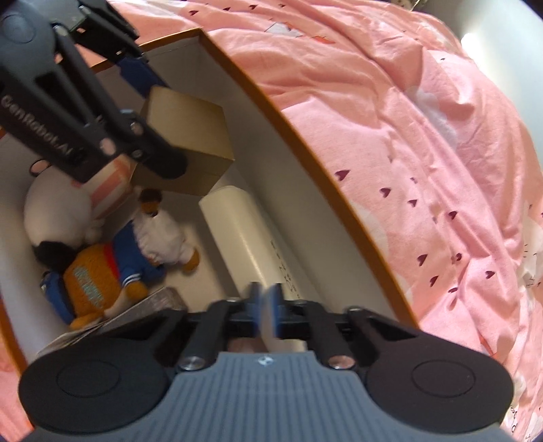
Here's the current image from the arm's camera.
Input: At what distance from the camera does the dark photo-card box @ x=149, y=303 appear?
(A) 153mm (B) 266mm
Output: (A)
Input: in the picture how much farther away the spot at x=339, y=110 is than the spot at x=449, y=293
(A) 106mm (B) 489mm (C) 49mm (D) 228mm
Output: (C)
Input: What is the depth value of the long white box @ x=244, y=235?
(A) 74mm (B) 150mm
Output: (B)
